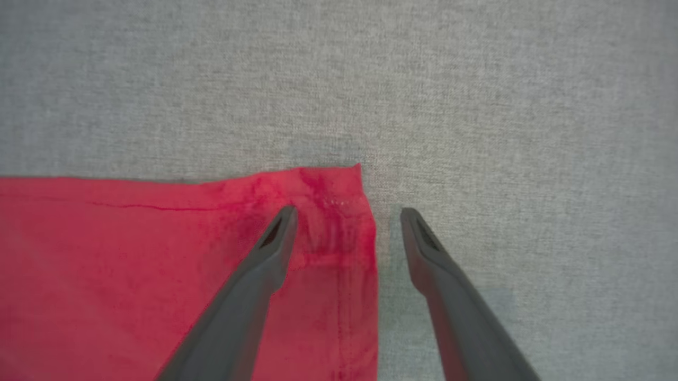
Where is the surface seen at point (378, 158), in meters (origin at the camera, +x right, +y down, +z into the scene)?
(0.019, -0.014, 0.116)

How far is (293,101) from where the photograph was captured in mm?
114

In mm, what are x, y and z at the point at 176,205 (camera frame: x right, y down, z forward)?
(-71, 7, 114)

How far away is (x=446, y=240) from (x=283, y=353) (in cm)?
9.3

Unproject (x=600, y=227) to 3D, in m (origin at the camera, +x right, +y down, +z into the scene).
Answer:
(0.128, 0.019, 0.121)

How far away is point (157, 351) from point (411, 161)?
5.83 inches

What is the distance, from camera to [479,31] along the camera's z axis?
0.115 meters

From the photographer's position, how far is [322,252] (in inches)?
4.60

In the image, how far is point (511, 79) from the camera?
0.379 feet

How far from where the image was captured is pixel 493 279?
0.121 metres

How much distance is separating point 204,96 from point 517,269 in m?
0.164

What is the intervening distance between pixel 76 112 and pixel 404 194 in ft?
0.502

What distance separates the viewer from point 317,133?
11.4 cm

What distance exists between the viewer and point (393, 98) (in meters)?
0.115

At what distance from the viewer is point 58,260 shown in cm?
11.5

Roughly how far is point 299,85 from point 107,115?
0.087 meters

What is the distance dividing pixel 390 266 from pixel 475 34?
0.368 ft

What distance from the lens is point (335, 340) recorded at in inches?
4.78
